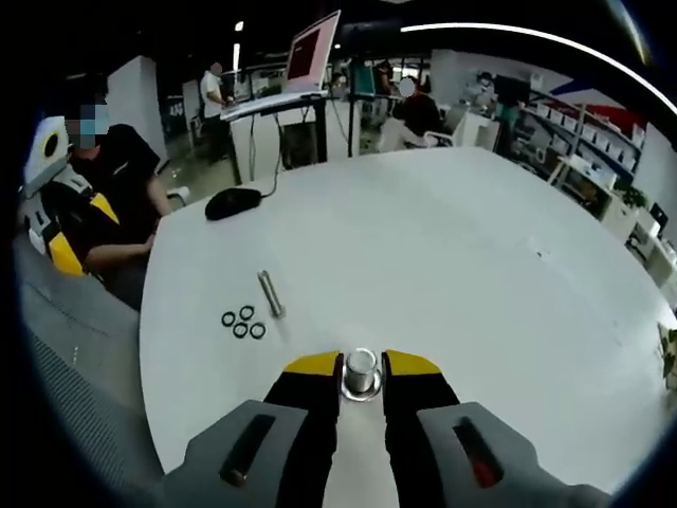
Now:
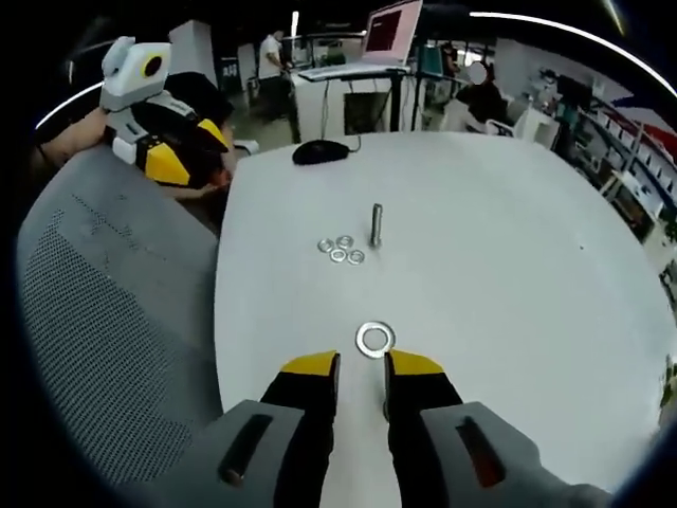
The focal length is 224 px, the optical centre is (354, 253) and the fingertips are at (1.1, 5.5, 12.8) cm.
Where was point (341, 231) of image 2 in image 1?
[244, 301]
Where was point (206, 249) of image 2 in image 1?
[129, 326]
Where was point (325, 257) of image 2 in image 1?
[229, 332]
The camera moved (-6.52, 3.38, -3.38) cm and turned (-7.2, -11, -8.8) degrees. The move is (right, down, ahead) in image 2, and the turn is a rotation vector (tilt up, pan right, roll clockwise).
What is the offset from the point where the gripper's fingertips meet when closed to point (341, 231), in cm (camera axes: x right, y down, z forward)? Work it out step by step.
Match in image 1: (244, 301)
Lens distortion: too large to triangulate
Depth: about 28.9 cm
Right of the camera = (x - centre x) * depth / focal length = (341 - 354) * 28.9 / 224 = -1.7 cm
Down from the camera = (y - centre y) * depth / focal length = (231 - 253) * 28.9 / 224 = -2.8 cm
From the fingertips = (right, down, depth) - fingertips = (-1.7, -2.8, 28.9) - (1.1, 5.5, 12.8) = (-2.8, -8.3, 16.1) cm
Is that point where the fingertips would close? no
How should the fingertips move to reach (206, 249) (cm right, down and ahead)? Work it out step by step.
Match in image 1: (129, 326)
Lens distortion: too large to triangulate
Depth: about 26.3 cm
Right of the camera: about -20.5 cm
Down from the camera: about -0.5 cm
From the fingertips = (right, down, depth) - fingertips = (-20.5, -0.5, 26.3) - (1.1, 5.5, 12.8) = (-21.6, -6.0, 13.5) cm
Is that point where the fingertips would close? no
